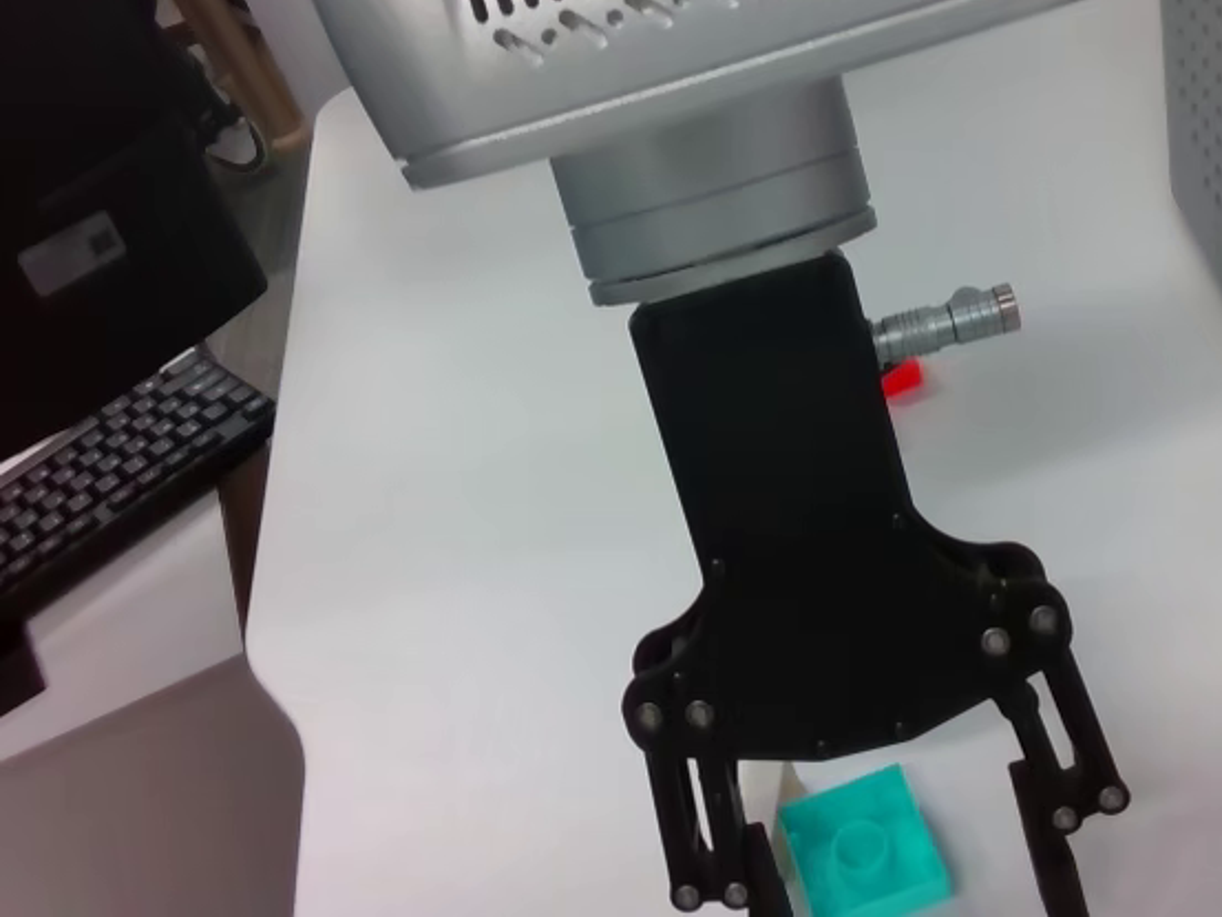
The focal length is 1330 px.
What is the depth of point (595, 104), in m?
0.170
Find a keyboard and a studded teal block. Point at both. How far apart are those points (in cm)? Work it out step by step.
Keyboard: pixel (116, 476), depth ≈ 83.3 cm
Studded teal block: pixel (867, 856), depth ≈ 30.7 cm
Offset in the image plane ≈ 41.0 cm
Depth offset = 83.3 − 30.7 = 52.6 cm
Total distance = √(offset in the image plane² + depth offset²) = √(41.0² + 52.6²) = 66.7 cm
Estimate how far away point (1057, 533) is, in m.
0.373
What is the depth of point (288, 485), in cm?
48.1
